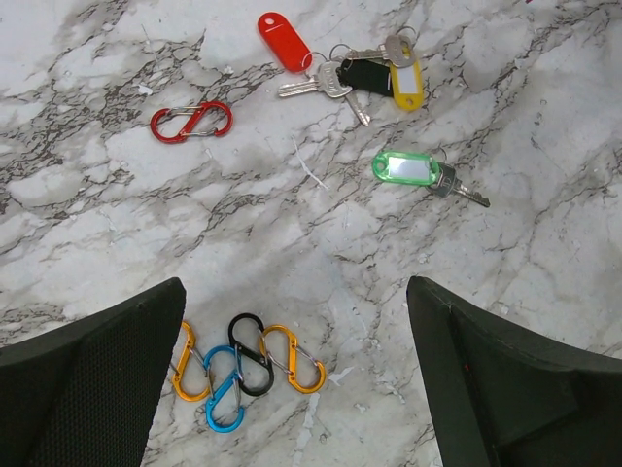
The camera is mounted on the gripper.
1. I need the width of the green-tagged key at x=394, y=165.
2.2cm
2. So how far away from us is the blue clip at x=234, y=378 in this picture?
23.1cm
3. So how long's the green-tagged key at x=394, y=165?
4.9cm
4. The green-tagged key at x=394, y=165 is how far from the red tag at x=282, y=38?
11.7cm
